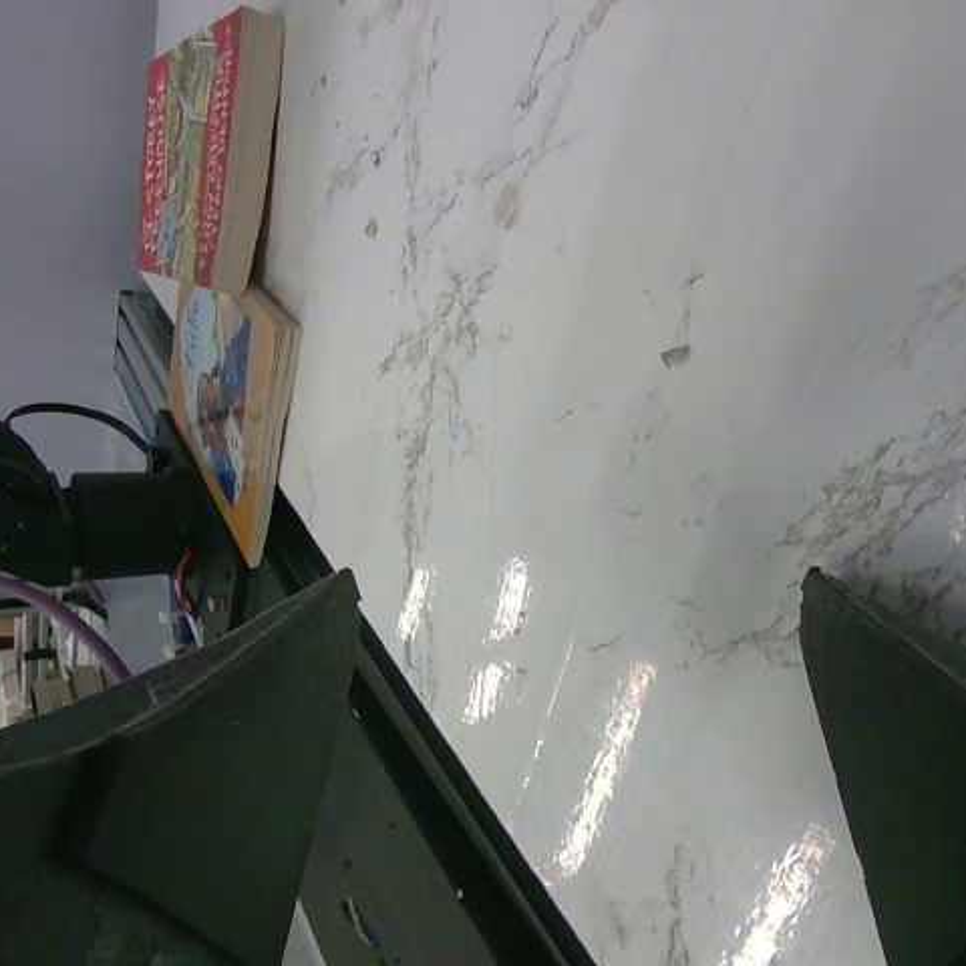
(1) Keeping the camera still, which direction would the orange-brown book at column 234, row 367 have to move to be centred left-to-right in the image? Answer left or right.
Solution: right
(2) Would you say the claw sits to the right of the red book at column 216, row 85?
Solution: Yep.
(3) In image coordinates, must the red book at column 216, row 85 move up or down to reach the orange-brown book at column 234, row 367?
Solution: down
